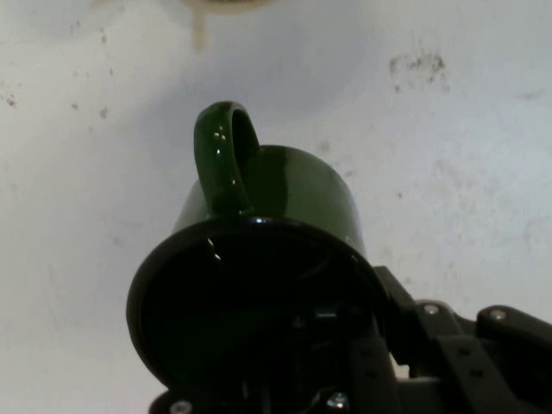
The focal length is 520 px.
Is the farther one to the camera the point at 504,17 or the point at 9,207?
the point at 9,207

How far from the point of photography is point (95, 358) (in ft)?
1.235

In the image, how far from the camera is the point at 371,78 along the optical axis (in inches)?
13.57

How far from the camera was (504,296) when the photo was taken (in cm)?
29.5

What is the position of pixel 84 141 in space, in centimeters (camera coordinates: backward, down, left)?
(-40.0, -5.0, 14.7)

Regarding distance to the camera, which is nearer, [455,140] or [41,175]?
[455,140]

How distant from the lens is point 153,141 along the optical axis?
38.3cm

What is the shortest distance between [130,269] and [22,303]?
95 mm

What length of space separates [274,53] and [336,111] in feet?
0.212

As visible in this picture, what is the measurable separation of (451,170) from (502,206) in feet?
0.115

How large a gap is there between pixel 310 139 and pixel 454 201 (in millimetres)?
101

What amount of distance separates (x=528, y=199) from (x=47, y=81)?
360 mm

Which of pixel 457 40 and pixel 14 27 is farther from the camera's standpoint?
pixel 14 27

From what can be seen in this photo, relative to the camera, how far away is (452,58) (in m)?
0.332

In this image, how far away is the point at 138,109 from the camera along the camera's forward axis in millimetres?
392

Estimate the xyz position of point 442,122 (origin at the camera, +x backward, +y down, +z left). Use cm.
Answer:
(-32.4, -5.2, -10.2)

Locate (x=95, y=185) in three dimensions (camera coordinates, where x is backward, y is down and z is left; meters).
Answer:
(-0.391, -0.015, 0.135)

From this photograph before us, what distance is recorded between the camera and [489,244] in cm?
30.0

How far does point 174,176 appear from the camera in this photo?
1.222ft

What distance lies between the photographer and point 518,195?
30.3 centimetres

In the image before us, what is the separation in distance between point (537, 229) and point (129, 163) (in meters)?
0.273
